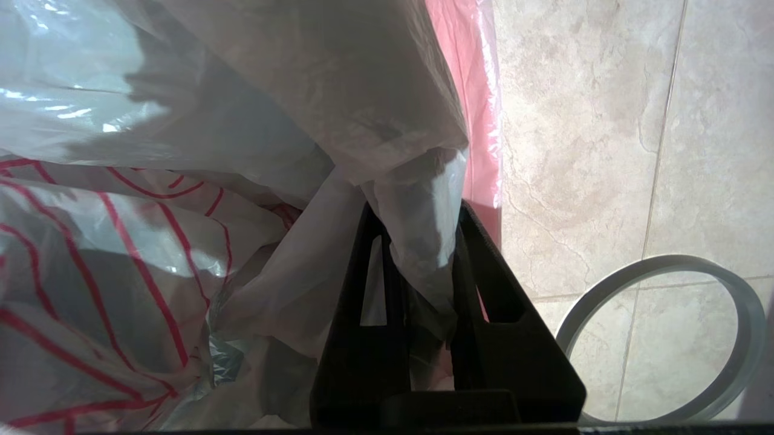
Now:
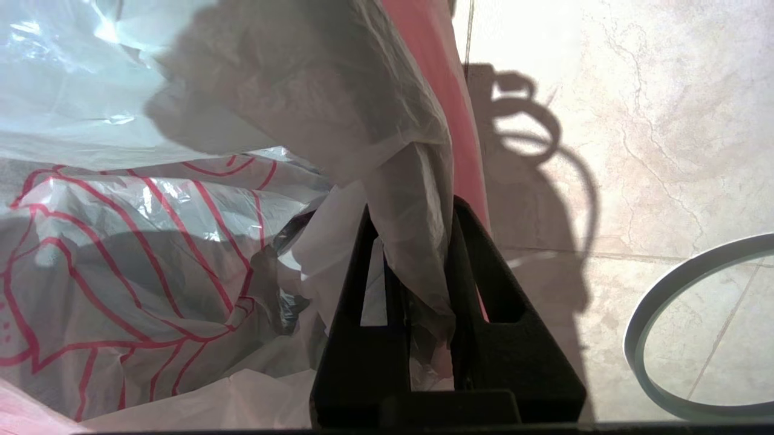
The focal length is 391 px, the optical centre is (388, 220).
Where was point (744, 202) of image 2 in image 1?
[613, 238]
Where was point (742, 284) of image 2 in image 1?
[630, 308]
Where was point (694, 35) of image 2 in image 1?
[543, 111]
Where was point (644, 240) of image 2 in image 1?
[545, 283]
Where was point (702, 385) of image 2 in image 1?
[624, 405]
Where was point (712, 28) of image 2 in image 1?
[554, 106]
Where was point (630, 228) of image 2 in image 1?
[531, 274]
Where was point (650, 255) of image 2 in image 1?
[553, 295]
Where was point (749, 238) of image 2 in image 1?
[625, 268]
